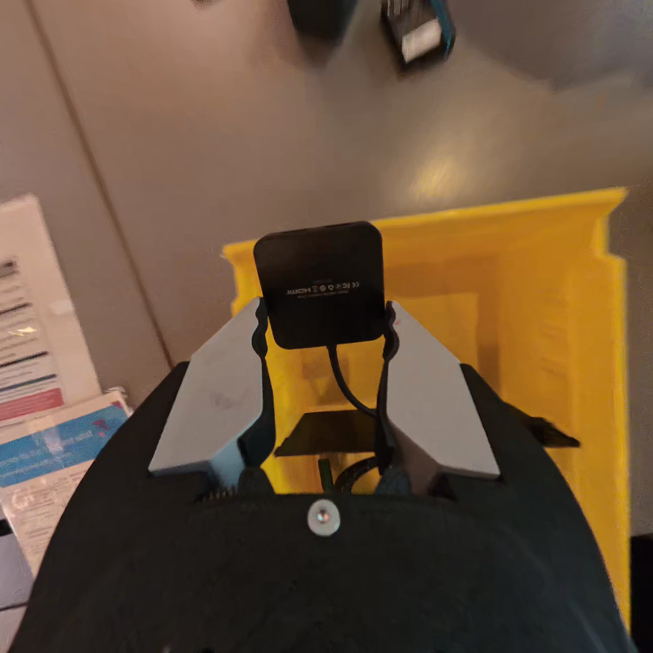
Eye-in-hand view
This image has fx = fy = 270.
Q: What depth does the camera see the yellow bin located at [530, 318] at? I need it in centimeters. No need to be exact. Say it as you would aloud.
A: Twenty centimetres
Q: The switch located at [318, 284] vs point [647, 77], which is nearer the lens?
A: The switch located at [318, 284]
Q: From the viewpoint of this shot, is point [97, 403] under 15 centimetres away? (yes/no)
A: No
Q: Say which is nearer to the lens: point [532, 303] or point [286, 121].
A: Point [532, 303]
